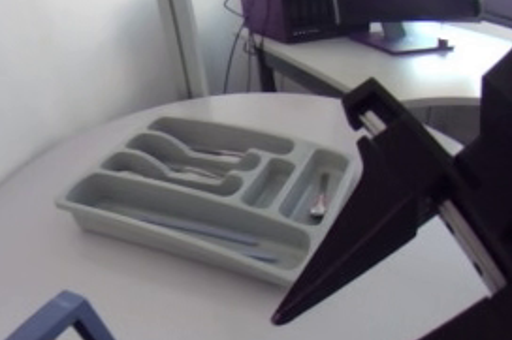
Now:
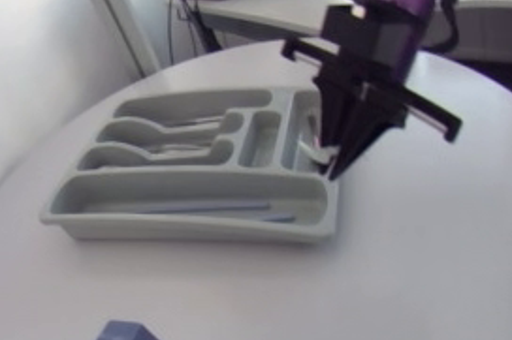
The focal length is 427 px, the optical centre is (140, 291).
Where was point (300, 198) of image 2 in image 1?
[287, 244]
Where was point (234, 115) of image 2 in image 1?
[253, 155]
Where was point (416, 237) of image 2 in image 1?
[382, 307]
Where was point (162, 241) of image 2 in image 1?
[155, 251]
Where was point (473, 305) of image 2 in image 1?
out of view
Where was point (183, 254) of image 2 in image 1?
[169, 267]
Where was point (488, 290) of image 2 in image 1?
out of view
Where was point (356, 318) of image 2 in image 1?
out of view
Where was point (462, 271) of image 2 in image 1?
out of view
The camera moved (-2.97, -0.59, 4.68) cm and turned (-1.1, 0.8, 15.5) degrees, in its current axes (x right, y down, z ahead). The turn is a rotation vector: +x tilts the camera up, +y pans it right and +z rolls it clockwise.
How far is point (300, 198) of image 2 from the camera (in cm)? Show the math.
Match in image 1: (287, 244)
Lens distortion: too large to triangulate
Depth ≈ 44.6 cm
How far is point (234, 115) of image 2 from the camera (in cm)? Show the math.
Match in image 1: (253, 155)
Lens distortion: too large to triangulate
Depth ≈ 53.1 cm
